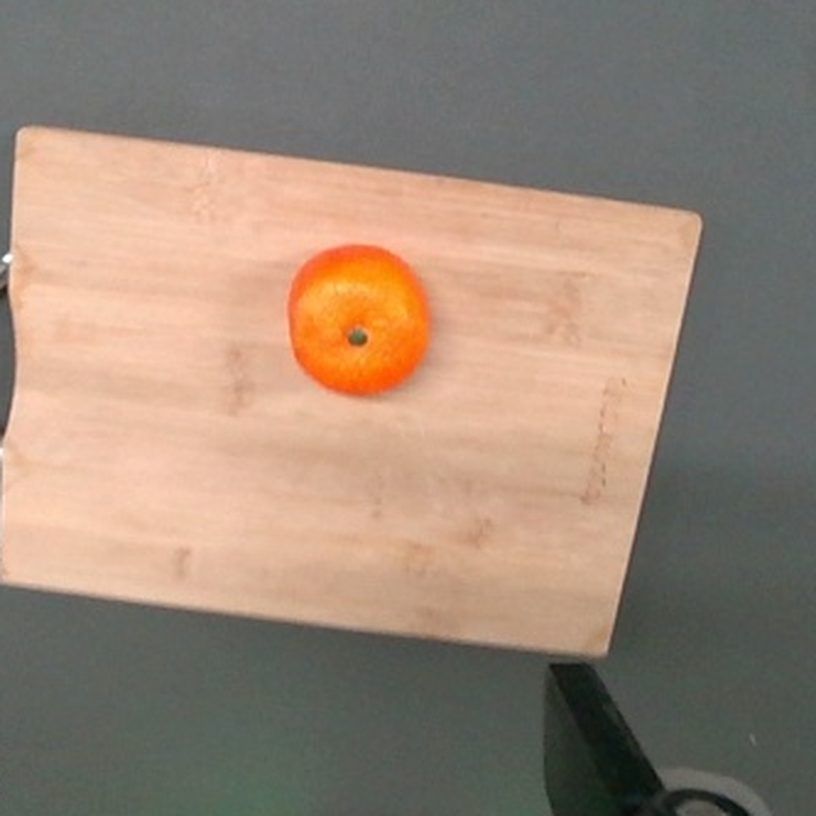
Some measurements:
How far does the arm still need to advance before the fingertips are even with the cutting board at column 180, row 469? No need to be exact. 320mm
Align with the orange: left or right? right
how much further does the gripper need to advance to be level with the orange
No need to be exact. 253mm
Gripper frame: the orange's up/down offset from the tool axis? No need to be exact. 63mm up
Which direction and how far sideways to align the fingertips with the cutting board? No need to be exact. 67mm left
